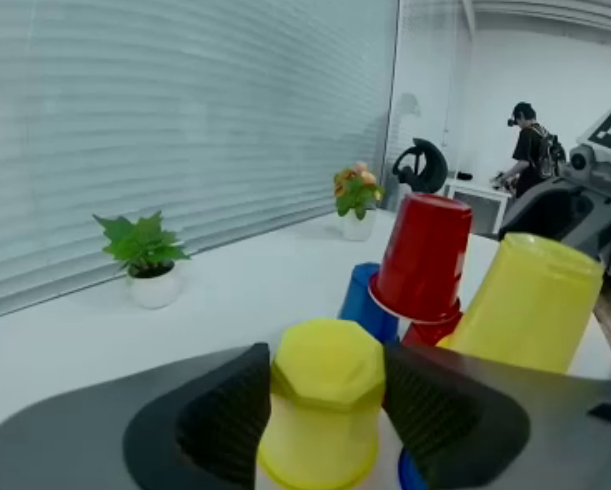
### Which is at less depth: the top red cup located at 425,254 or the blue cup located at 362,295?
top red cup

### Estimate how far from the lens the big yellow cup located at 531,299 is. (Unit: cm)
8

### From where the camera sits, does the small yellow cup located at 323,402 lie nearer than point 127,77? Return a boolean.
True

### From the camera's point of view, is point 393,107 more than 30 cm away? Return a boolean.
True

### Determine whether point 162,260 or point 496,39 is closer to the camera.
point 162,260

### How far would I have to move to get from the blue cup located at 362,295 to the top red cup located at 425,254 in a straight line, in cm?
9

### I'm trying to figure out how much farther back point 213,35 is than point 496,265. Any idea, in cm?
20

